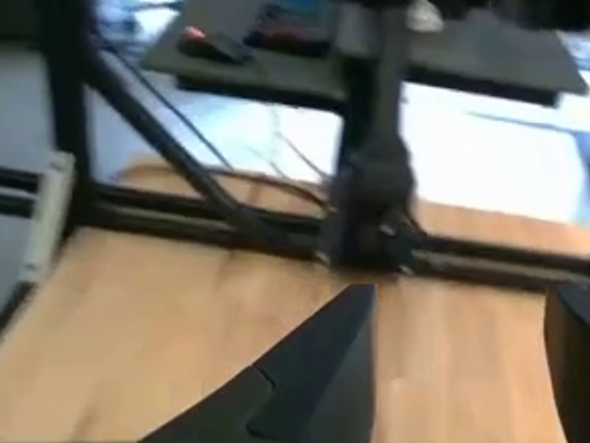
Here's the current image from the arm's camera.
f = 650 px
**Question:** Depth-wise, the surface at (115, 256) or the surface at (77, 343): which comes first? Answer in a sentence.
**Answer:** Between the surface at (115, 256) and the surface at (77, 343), the lens is nearest to the surface at (77, 343).

**Question:** Which is farther out, the surface at (111, 55) or the surface at (95, 411)? Answer in a sentence.
**Answer:** Between the surface at (111, 55) and the surface at (95, 411), the more distant from the lens is the surface at (111, 55).

**Question:** I want to know how far the surface at (544, 258) is from the camera. Answer in a sentence.
**Answer:** From the viewpoint of this photo, the surface at (544, 258) is 898 mm away.

**Question:** Estimate the camera's range to the surface at (295, 323). Answer in a sentence.
**Answer:** In this image, the depth of the surface at (295, 323) is roughly 786 mm.

**Question:** How far is the surface at (103, 91) from me, looking through this camera? Answer in a sentence.
**Answer:** Judging by eye, the surface at (103, 91) is 776 mm from the camera.

**Question:** How far do you reckon the surface at (544, 258) is from the surface at (77, 343)? Answer in a sentence.
**Answer:** The straight-line distance between the surface at (544, 258) and the surface at (77, 343) is 609 mm.

**Question:** Find the distance between the surface at (103, 91) and the surface at (295, 323). Answer in a sentence.
**Answer:** The vector from the surface at (103, 91) to the surface at (295, 323) has a length of 343 mm.

